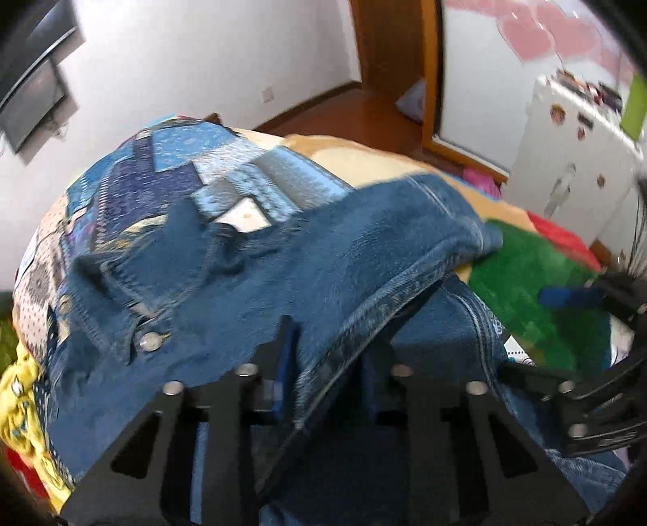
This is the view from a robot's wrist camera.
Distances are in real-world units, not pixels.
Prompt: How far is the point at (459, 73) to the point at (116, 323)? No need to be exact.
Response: About 123 centimetres.

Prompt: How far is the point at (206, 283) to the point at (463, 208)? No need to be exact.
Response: About 23 centimetres.

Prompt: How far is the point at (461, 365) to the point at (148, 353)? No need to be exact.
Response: About 24 centimetres.

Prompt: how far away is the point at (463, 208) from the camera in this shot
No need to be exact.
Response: 18 centimetres or so.

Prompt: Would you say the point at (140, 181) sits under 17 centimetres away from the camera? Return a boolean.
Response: false

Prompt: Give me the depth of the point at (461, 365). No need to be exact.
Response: Close to 12 centimetres.

